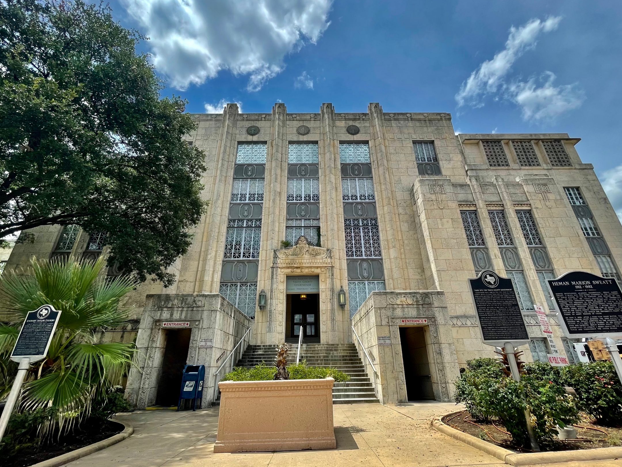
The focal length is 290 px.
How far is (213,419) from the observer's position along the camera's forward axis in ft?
28.0

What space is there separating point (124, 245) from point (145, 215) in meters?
1.98

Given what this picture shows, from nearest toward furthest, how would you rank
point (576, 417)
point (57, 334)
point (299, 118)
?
point (576, 417), point (57, 334), point (299, 118)

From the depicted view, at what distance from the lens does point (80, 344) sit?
660cm

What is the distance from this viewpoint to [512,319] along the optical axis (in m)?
6.06

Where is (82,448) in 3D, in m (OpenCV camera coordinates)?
(-4.22, 3.96, 5.59)

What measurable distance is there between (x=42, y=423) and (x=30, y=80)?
1031 cm

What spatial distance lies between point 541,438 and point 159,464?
6238 mm

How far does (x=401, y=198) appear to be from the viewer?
2054cm

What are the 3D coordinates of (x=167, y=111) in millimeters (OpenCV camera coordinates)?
(-6265, -5378, 12916)

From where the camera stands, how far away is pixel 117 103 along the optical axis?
11958mm

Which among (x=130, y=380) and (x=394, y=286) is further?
(x=394, y=286)

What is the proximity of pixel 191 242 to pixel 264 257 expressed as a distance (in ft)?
15.0

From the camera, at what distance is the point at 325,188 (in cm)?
2098

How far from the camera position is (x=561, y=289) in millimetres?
5946

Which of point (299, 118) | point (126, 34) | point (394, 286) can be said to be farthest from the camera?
point (299, 118)

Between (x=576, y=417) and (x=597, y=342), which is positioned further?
(x=597, y=342)

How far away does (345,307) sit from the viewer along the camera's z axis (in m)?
17.7

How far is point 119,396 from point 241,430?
4.10 m

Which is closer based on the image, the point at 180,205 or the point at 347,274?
the point at 180,205

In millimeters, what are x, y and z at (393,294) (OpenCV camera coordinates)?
(3453, 2492, 12047)

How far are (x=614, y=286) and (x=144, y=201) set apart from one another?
16.0 metres

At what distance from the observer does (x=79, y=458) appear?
5353mm
